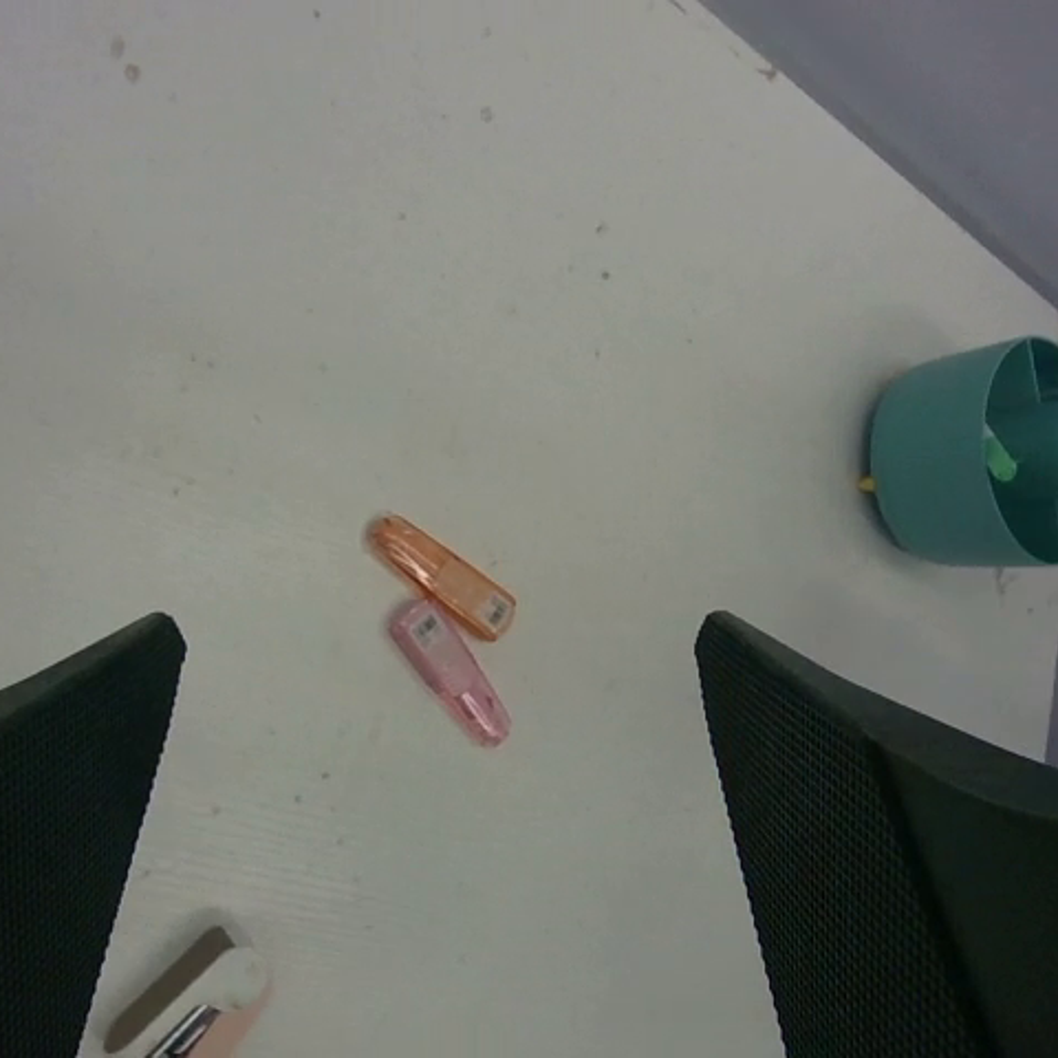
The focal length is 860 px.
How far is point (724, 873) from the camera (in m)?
0.516
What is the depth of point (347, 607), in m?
0.404
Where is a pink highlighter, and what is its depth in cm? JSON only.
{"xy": [422, 629], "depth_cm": 40.9}
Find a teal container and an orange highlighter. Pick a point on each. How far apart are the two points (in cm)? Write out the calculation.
Teal container: at (944, 508), depth ≈ 54.2 cm
Orange highlighter: at (474, 600), depth ≈ 42.4 cm
Offset across the image ≈ 30.2 cm
Depth offset = 54.2 − 42.4 = 11.8 cm
Distance = √(offset across the image² + depth offset²) = √(30.2² + 11.8²) = 32.4 cm
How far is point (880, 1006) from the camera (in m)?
0.086
